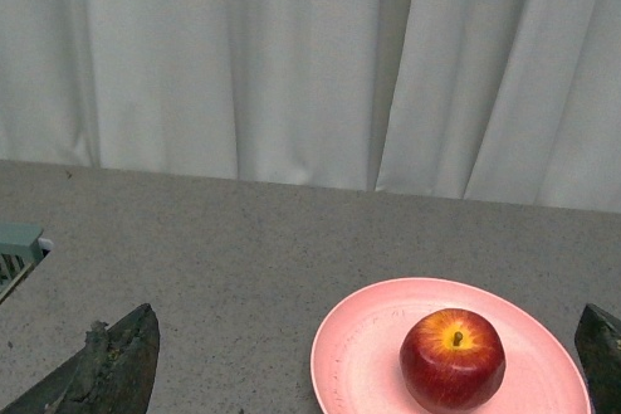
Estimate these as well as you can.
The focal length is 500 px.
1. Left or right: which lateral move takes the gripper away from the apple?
left
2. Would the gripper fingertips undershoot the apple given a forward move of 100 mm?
yes
